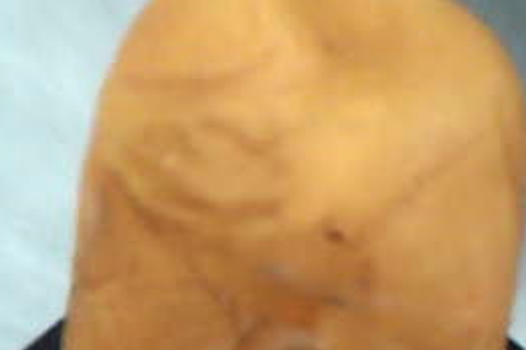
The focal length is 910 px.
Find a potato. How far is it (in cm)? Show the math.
Position in the image: (292, 274)
Opposite edges: (74, 256), (513, 303)
Size in pixels = √((513 − 74)² + (303 − 256)²) = 442 px
Physical size ≈ 4.5 cm
Depth = focal length × physical size / size in pixels = 910 × 4.5 / 442 = 9.3 cm
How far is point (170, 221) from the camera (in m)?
0.09
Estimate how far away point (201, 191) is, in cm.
9.0
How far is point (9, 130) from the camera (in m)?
0.20
